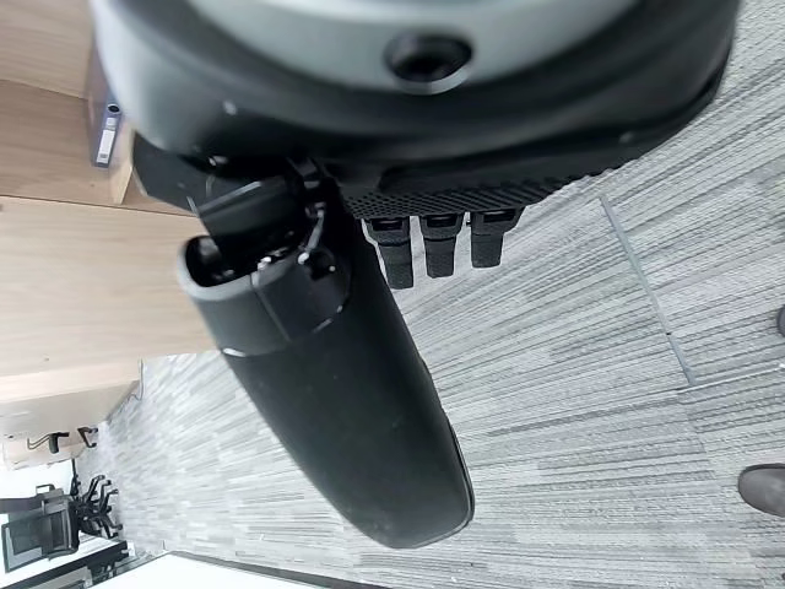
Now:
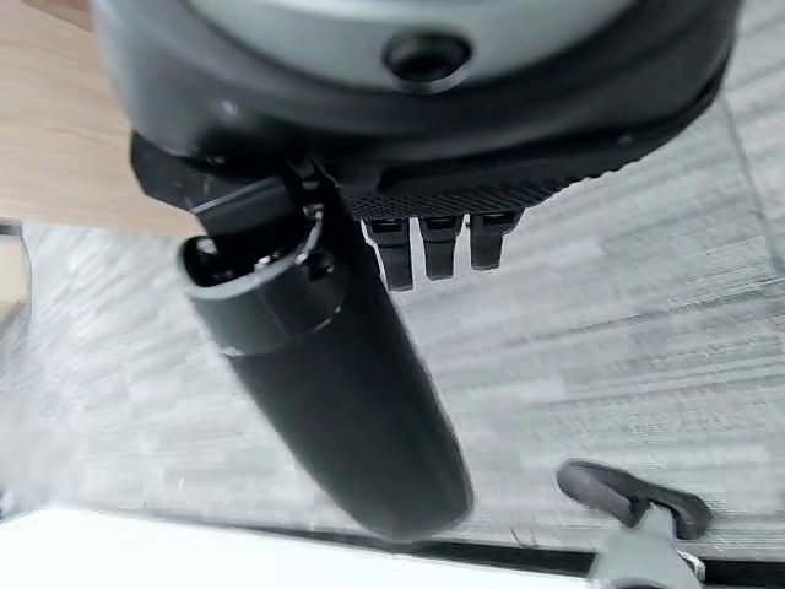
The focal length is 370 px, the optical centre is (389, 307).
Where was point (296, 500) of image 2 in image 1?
[347, 557]
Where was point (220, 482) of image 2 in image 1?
[290, 539]
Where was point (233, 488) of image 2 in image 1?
[300, 545]
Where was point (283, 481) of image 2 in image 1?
[337, 540]
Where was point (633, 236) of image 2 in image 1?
[570, 340]
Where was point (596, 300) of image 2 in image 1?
[551, 392]
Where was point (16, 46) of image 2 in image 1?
[119, 233]
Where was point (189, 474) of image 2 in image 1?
[266, 530]
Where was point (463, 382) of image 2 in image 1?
hidden
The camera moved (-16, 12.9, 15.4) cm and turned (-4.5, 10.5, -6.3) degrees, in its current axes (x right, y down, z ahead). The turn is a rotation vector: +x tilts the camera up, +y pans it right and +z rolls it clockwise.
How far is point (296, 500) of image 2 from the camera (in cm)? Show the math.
Same point in image 1: (347, 557)
Lens distortion: small
Without the rotation = (347, 557) rotated by (4.5, -10.5, 6.3) degrees = (254, 517)
Shift in x = 254 - 296 = -42 px
Pixels from centre = 254 - 389 = -135 px
Depth = (focal length × move right - pixels from centre × move ahead) / shift = (370 × (-16) - (-135) × 15.4) / (-42) = (-5920 - (-2079)) / (-42) = -3841 / (-42) = 91.5 cm
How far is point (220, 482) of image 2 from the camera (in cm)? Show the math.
Same point in image 1: (290, 539)
Lens distortion: small
Without the rotation = (290, 539) rotated by (4.5, -10.5, 6.3) degrees = (194, 499)
Shift in x = 194 - 220 = -26 px
Pixels from centre = 194 - 389 = -195 px
Depth = (focal length × move right - pixels from centre × move ahead) / shift = (370 × (-16) - (-195) × 15.4) / (-26) = (-5920 - (-3003)) / (-26) = -2917 / (-26) = 112.2 cm
